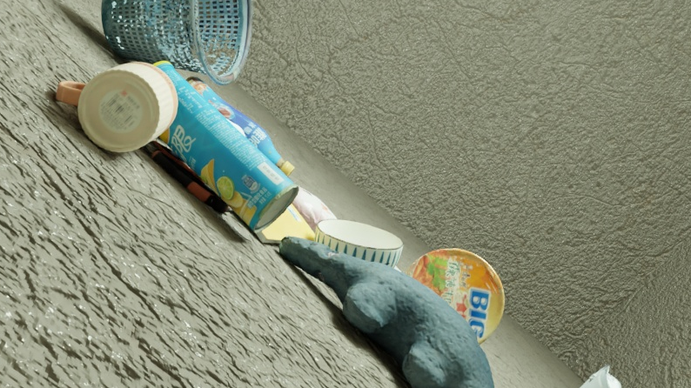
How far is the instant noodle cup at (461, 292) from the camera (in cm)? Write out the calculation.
Edges: (423, 254), (497, 327)
True size across the view ≈ 15.6 cm
Apparent size = √((497 - 423)² + (327 - 254)²) = 104 px
Focal length ≈ 800 px
Distance = focal length · true size / apparent size = 800 · 15.6 / 104 = 120.0 cm
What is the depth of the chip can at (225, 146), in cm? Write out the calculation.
Edges: (154, 64), (291, 202)
True size across the view ≈ 21.5 cm
Apparent size = √((291 - 154)² + (202 - 64)²) = 194 px
Distance = focal length · true size / apparent size = 800 · 21.5 / 194 = 88.7 cm
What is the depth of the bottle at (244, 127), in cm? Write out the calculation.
Edges: (192, 76), (293, 171)
True size across the view ≈ 21.8 cm
Apparent size = √((293 - 192)² + (171 - 76)²) = 139 px
Distance = focal length · true size / apparent size = 800 · 21.8 / 139 = 125.5 cm
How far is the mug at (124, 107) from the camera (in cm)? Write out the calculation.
Edges: (55, 98), (178, 98)
True size across the view ≈ 12.1 cm
Apparent size = 178 - 55 = 123 px
Distance = focal length · true size / apparent size = 800 · 12.1 / 123 = 78.7 cm
